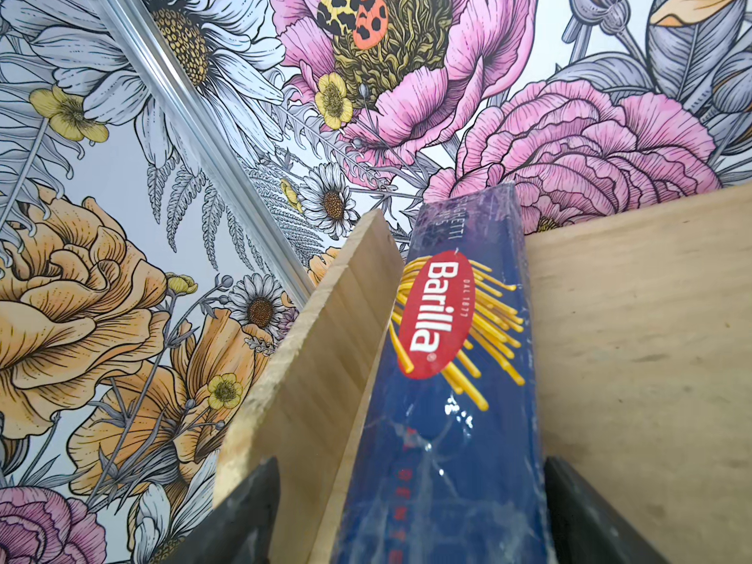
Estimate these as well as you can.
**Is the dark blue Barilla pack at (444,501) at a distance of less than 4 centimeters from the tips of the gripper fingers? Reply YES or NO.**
YES.

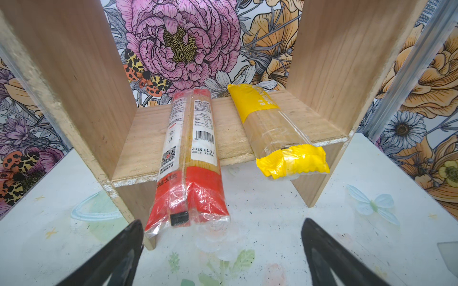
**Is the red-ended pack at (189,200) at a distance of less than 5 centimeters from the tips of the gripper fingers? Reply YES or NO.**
NO.

